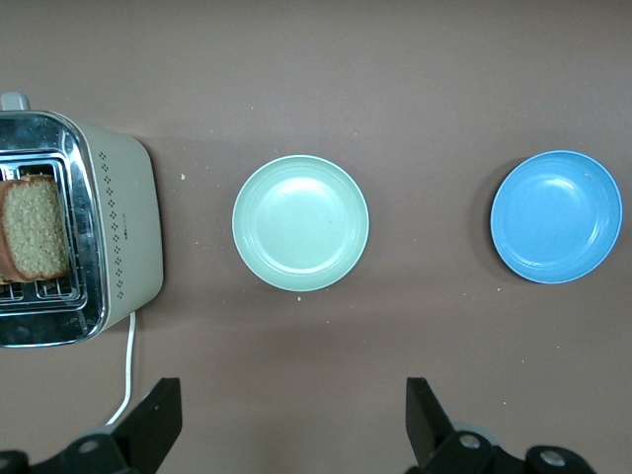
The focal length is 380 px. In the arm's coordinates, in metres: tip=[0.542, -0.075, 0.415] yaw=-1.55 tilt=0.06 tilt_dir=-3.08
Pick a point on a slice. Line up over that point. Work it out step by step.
Slice: at (34, 246)
Spot straight below the gripper: (311, 242)
Gap right in the image ≈ -0.272 m
Gap up in the image ≈ 0.030 m
Image right, in the arm's axes = (cos(yaw), sin(yaw)) = (cos(-1.55), sin(-1.55)) = (0.021, -1.000)
Image up, in the arm's axes = (-sin(yaw), cos(yaw)) = (1.000, 0.021)
Move = gap right · image right + gap up · image up = -0.272 · (0.021, -1.000) + 0.030 · (1.000, 0.021) = (0.024, 0.273) m
New position = tip + move = (0.542, -0.075) + (0.024, 0.273) = (0.566, 0.198) m
Length of the move = √(0.024² + 0.273²) = 0.274 m
Lined up already (within 0.02 m)? 0.274 ≥ 0.02, so no
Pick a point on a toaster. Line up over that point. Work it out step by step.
Toaster: at (100, 167)
Spot straight below the gripper: (311, 242)
Gap right in the image ≈ -0.225 m
Gap up in the image ≈ 0.109 m
Image right, in the arm's axes = (cos(yaw), sin(yaw)) = (cos(-1.55), sin(-1.55)) = (0.021, -1.000)
Image up, in the arm's axes = (-sin(yaw), cos(yaw)) = (1.000, 0.021)
Move = gap right · image right + gap up · image up = -0.225 · (0.021, -1.000) + 0.109 · (1.000, 0.021) = (0.104, 0.227) m
New position = tip + move = (0.542, -0.075) + (0.104, 0.227) = (0.646, 0.152) m
Length of the move = √(0.104² + 0.227²) = 0.250 m
Lined up already (within 0.02 m)? 0.250 ≥ 0.02, so no
